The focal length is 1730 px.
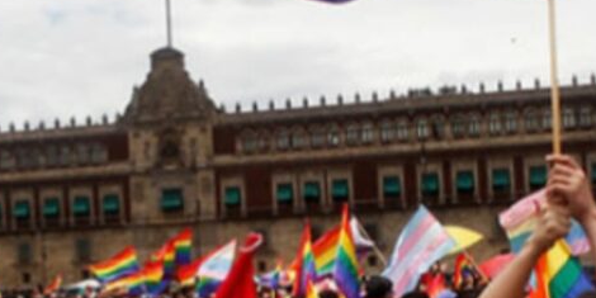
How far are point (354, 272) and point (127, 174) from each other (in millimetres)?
55022

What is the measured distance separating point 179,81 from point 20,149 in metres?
7.70

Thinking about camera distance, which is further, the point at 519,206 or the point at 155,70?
the point at 155,70

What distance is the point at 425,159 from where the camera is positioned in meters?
68.2

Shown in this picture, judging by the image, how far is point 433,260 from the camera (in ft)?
46.5

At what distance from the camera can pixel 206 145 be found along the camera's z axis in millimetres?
69661

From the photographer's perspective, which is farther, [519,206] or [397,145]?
[397,145]

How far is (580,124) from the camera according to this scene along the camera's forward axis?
67.4 metres

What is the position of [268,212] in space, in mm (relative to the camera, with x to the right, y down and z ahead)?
(-1179, 2501, 68447)

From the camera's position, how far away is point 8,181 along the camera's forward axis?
72301mm

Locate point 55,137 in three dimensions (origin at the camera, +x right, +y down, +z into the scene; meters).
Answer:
(-10.14, -0.47, 72.05)

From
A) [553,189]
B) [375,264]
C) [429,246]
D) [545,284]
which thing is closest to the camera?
[553,189]

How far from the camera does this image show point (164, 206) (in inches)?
2719

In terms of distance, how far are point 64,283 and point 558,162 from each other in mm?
66210

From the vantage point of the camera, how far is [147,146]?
70.1m

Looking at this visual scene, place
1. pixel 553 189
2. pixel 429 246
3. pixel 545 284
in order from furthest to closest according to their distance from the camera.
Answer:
1. pixel 429 246
2. pixel 545 284
3. pixel 553 189

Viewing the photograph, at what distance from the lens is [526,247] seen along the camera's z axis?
409 cm

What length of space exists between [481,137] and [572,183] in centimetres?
6446

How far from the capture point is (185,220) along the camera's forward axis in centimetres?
6880

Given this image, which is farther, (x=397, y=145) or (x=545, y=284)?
(x=397, y=145)

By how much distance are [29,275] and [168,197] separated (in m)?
6.83

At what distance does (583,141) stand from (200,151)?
1507 centimetres

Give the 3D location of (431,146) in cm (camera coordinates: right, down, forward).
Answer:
(523, -10, 6813)
